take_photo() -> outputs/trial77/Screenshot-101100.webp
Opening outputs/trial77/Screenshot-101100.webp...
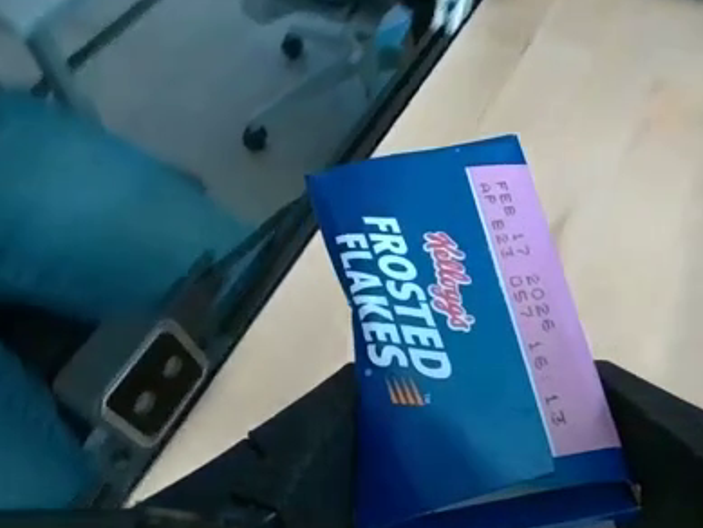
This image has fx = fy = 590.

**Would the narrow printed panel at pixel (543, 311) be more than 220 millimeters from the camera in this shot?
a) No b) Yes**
a

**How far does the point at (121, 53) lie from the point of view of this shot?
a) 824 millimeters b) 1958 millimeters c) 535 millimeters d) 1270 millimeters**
b

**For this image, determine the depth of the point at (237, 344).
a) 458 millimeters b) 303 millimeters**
b

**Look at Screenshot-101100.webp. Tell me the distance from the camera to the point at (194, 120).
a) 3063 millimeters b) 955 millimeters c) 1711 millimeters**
c

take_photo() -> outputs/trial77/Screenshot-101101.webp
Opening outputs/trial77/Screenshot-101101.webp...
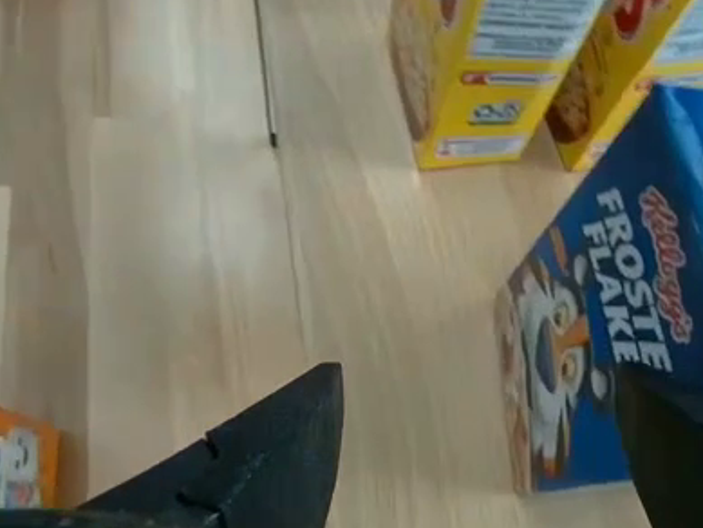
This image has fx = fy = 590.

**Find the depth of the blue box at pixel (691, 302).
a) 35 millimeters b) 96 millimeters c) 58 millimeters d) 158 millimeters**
b

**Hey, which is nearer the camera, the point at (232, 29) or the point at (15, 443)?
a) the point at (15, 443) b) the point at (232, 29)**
a

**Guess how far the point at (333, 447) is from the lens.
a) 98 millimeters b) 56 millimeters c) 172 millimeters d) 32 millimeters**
a

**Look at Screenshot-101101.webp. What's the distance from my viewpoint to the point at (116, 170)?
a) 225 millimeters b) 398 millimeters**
b

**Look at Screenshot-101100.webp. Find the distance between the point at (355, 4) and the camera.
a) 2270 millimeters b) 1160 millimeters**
b

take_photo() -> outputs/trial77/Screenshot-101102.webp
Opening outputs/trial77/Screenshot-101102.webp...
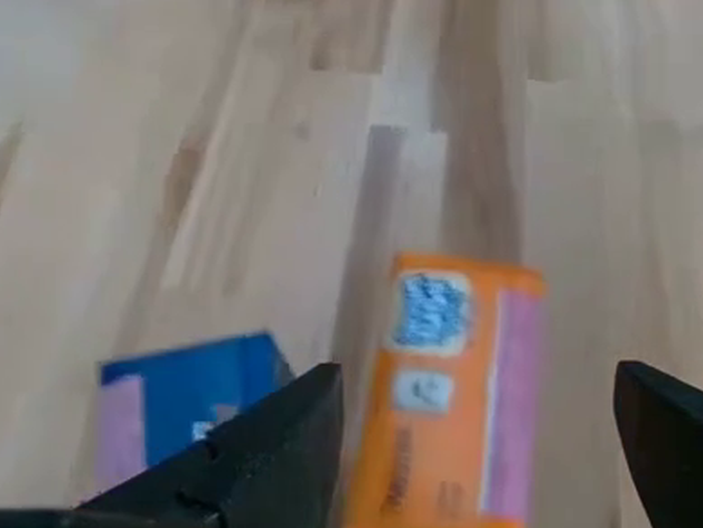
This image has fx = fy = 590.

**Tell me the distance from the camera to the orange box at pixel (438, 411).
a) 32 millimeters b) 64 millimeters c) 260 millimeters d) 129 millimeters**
d

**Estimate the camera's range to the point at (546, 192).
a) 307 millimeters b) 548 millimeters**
a

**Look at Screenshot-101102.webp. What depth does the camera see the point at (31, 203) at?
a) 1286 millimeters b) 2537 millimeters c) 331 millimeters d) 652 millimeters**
c

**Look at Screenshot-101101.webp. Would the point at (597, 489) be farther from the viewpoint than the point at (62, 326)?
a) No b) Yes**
a

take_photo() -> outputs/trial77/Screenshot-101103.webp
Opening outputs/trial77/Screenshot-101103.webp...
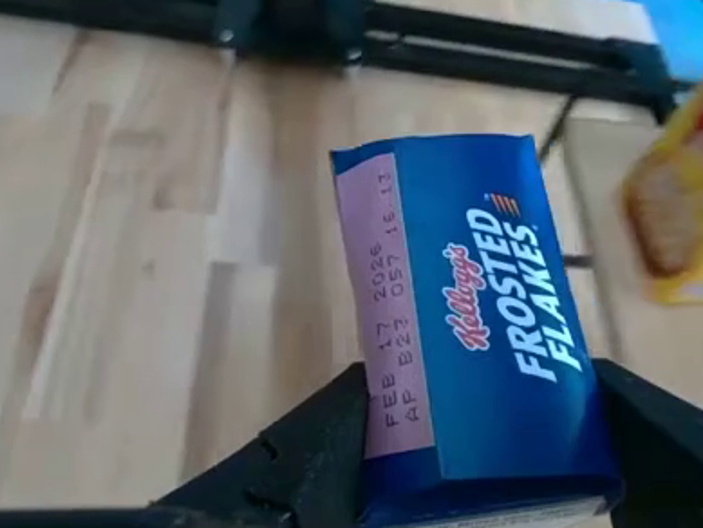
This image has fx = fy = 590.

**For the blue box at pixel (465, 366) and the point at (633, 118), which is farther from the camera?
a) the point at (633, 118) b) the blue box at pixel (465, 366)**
a

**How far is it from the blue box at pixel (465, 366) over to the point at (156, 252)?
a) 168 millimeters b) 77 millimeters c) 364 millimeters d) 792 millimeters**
c

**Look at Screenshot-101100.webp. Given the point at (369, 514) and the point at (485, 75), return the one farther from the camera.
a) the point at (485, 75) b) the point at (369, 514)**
a

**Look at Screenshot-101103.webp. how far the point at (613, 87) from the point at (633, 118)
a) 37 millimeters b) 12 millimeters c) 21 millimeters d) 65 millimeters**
a

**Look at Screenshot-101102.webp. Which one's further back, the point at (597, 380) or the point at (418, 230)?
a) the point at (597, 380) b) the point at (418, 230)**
b

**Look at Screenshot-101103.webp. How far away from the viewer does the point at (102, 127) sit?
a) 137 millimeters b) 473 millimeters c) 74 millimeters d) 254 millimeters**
b

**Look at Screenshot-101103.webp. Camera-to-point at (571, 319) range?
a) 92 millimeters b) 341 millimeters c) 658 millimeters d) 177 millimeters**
a

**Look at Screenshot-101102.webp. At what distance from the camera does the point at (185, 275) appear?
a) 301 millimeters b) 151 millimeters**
a

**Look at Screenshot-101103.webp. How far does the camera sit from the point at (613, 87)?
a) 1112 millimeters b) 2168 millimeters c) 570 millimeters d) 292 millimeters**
c

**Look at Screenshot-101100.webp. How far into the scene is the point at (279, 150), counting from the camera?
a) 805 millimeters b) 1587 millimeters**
b

